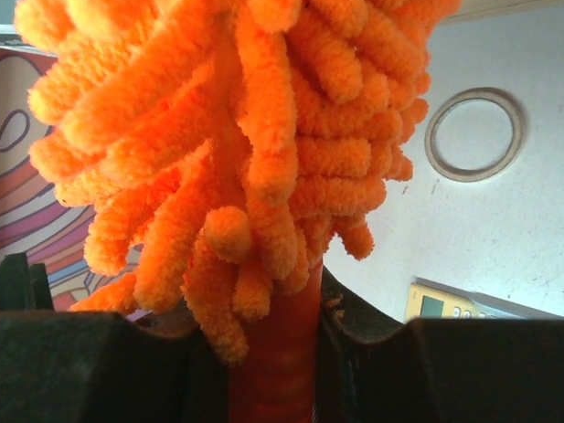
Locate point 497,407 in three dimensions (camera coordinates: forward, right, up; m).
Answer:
(0.030, 0.018, -0.017)

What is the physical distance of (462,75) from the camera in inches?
15.11

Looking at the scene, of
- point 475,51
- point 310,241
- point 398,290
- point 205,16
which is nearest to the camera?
point 205,16

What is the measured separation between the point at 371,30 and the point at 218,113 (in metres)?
0.034

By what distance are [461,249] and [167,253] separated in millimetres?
381

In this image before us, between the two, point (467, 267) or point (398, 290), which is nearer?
point (467, 267)

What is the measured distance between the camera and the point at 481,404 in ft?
0.100

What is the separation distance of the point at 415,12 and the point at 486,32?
36.7cm

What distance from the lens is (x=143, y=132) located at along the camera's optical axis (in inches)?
2.39

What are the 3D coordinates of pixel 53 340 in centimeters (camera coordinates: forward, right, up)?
(3.2, -2.0, -1.2)

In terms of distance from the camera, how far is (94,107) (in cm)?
5.6

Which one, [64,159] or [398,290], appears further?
[398,290]

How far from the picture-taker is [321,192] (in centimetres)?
7.5

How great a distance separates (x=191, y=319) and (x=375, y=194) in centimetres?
4.9

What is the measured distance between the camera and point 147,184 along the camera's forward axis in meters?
0.074

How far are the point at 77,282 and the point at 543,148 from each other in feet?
2.137

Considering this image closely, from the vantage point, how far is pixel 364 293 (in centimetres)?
46.5

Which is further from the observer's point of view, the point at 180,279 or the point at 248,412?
the point at 248,412

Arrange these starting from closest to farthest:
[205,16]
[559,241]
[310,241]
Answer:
[205,16], [310,241], [559,241]

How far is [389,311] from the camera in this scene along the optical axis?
43.9 centimetres

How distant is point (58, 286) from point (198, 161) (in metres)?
0.616

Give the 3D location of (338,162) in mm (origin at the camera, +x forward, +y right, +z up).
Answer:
(75, 12, 10)

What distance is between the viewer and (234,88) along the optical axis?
0.065 metres
